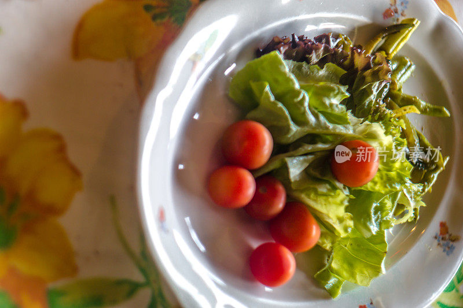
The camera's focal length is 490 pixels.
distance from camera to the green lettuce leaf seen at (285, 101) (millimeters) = 291
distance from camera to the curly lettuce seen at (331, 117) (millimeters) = 306
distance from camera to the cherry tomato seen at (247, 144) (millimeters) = 274
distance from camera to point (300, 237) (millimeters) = 293
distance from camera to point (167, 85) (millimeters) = 260
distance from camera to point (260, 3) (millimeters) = 292
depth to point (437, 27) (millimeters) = 371
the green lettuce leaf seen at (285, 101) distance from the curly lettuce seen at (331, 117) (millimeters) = 35
